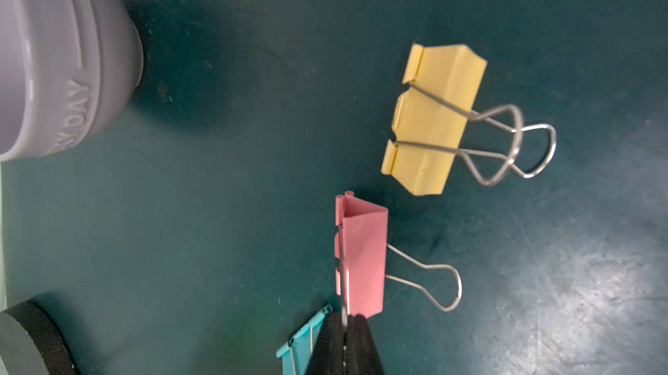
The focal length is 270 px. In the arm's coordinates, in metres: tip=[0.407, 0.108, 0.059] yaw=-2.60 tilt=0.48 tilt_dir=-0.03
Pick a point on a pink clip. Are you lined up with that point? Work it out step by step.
Pink clip: pixel (362, 258)
Where the gripper would land: (366, 284)
Offset right in the image ~ -0.001 m
Offset up in the image ~ 0.011 m
Image right, in the arm's axes = (cos(yaw), sin(yaw)) = (cos(-2.60), sin(-2.60)) = (-0.857, -0.516)
Image up, in the arm's axes = (-sin(yaw), cos(yaw)) = (0.516, -0.857)
Move = offset right * image right + offset up * image up = -0.001 * (-0.857, -0.516) + 0.011 * (0.516, -0.857) = (0.007, -0.009) m
New position = tip + move = (0.407, 0.108) + (0.007, -0.009) = (0.414, 0.099) m
Length of the move = sqrt(0.007**2 + (-0.009)**2) = 0.011 m
Lined up (within 0.02 m)? 0.011 < 0.02, so yes
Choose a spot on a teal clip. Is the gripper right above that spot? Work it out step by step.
Teal clip: pixel (300, 355)
Where the gripper would land: (366, 284)
Offset right in the image ~ -0.040 m
Offset up in the image ~ -0.057 m
Image right, in the arm's axes = (cos(yaw), sin(yaw)) = (cos(-2.60), sin(-2.60)) = (-0.857, -0.516)
Image up, in the arm's axes = (-sin(yaw), cos(yaw)) = (0.516, -0.857)
Move = offset right * image right + offset up * image up = -0.040 * (-0.857, -0.516) + (-0.057) * (0.516, -0.857) = (0.005, 0.069) m
New position = tip + move = (0.407, 0.108) + (0.005, 0.069) = (0.412, 0.177) m
Length of the move = sqrt(0.005**2 + 0.069**2) = 0.069 m
Lined up (within 0.02 m)? 0.069 >= 0.02, so no
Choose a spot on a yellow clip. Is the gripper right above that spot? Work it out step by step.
Yellow clip: pixel (433, 118)
Where the gripper would land: (366, 284)
Offset right in the image ~ 0.024 m
Offset up in the image ~ 0.069 m
Image right, in the arm's axes = (cos(yaw), sin(yaw)) = (cos(-2.60), sin(-2.60)) = (-0.857, -0.516)
Image up, in the arm's axes = (-sin(yaw), cos(yaw)) = (0.516, -0.857)
Move = offset right * image right + offset up * image up = 0.024 * (-0.857, -0.516) + 0.069 * (0.516, -0.857) = (0.015, -0.072) m
New position = tip + move = (0.407, 0.108) + (0.015, -0.072) = (0.422, 0.036) m
Length of the move = sqrt(0.015**2 + (-0.072)**2) = 0.074 m
Lined up (within 0.02 m)? 0.074 >= 0.02, so no
